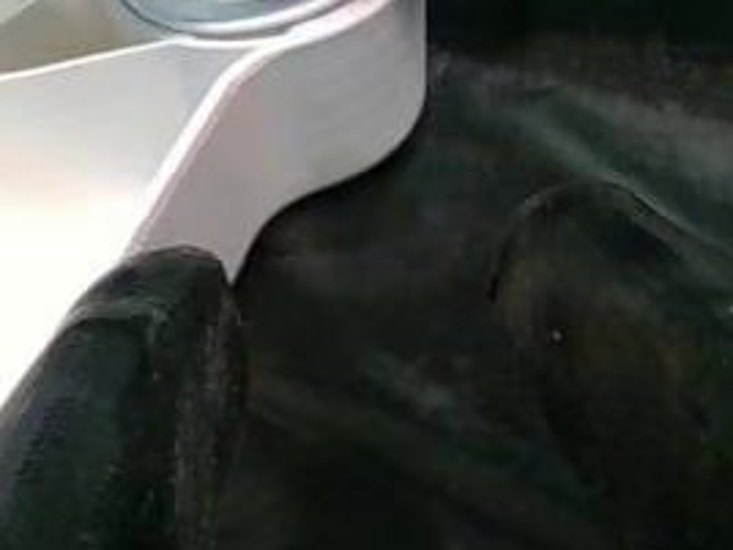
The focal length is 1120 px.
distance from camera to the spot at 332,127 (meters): 0.19
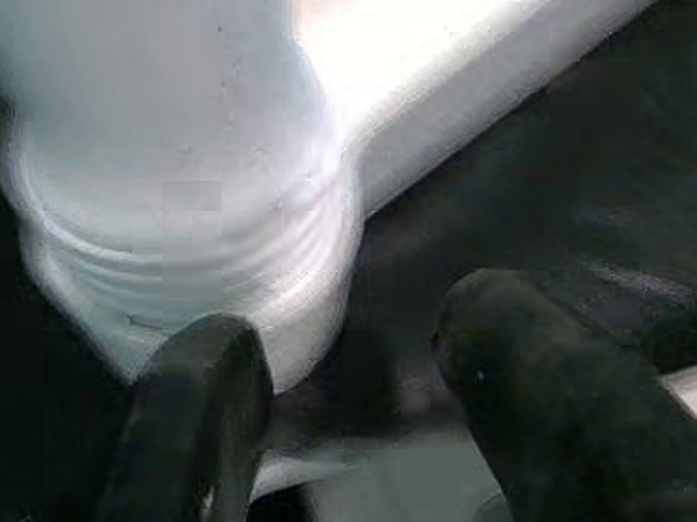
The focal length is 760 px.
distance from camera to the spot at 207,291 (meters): 0.10
